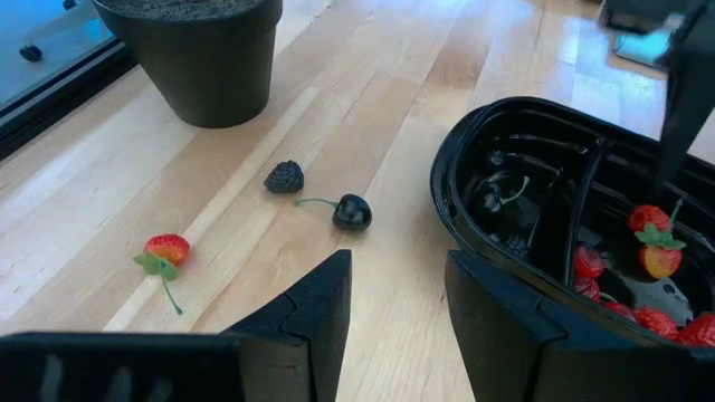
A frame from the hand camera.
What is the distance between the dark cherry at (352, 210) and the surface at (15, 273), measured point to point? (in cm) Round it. 20
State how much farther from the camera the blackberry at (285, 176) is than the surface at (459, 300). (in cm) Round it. 16
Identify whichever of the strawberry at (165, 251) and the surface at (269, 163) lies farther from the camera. surface at (269, 163)
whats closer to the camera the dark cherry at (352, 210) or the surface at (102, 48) dark cherry at (352, 210)
